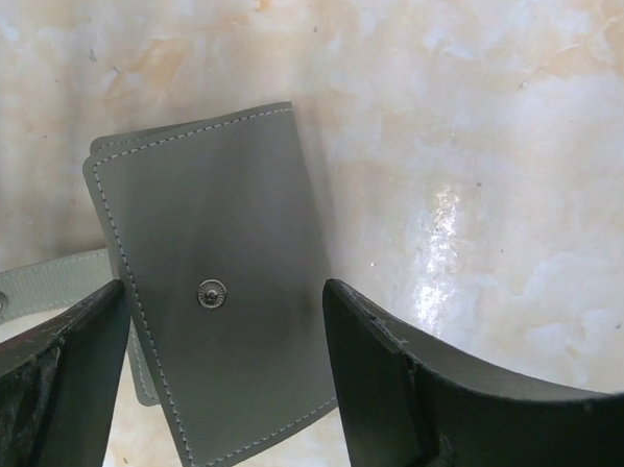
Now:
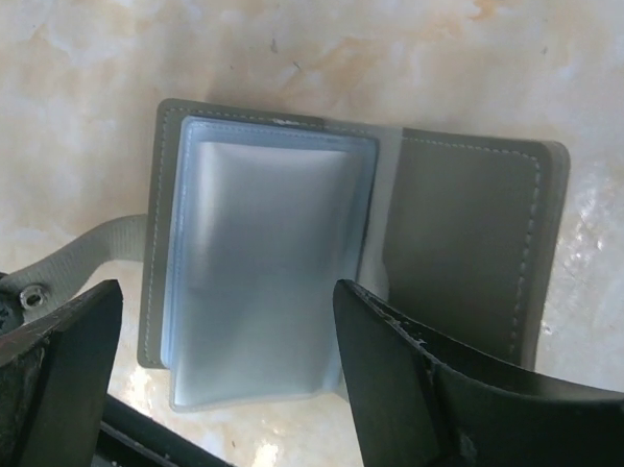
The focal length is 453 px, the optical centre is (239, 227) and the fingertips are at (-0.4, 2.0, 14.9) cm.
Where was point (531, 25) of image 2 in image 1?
[300, 11]
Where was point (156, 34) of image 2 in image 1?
out of view
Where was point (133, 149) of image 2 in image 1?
out of view
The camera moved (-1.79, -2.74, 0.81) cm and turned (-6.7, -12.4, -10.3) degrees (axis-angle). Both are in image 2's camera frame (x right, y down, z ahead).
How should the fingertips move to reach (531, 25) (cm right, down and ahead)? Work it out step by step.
In image 1: (300, 11)
Lens distortion: small
Corrected for the turn = (300, 11) rotated by (6.7, 12.4, 10.3) degrees = (461, -49)
Disparity in y = -49 − 25 = -74 px
Pixels from centre = -49 − 227 = -276 px
Depth = (focal length × move down − pixels from centre × move ahead) / disparity = (453 × (-2.74) − (-276) × 0.81) / (-74) = (-1241.22 − (-223.56)) / (-74) = -1017.66 / (-74) = 13.8 cm
Right of the camera ≈ 9.0 cm
Down from the camera ≈ -6.3 cm
Offset = (right, down, depth) − fingertips = (9.0, -6.3, 13.8) − (-0.4, 2.0, 14.9) = (9.4, -8.3, -1.1) cm
Between the fingers? no
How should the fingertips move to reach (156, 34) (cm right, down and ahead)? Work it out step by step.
In image 1: out of view, so can't triangulate
Estimated depth ≈ 18.5 cm
Right of the camera = (x − centre x) × depth / focal length = (156 − 239) × 18.5 / 453 = -3.4 cm
Down from the camera = (y − centre y) × depth / focal length = (34 − 227) × 18.5 / 453 = -7.9 cm
Offset = (right, down, depth) − fingertips = (-3.4, -7.9, 18.5) − (-0.4, 2.0, 14.9) = (-3.0, -9.9, 3.6) cm
Between the fingers? no
